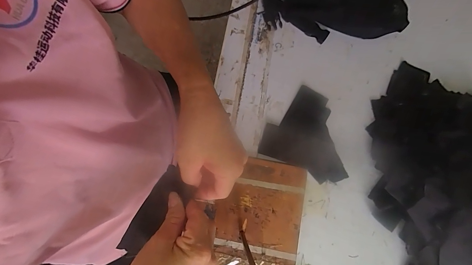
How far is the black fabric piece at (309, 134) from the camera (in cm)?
41.3
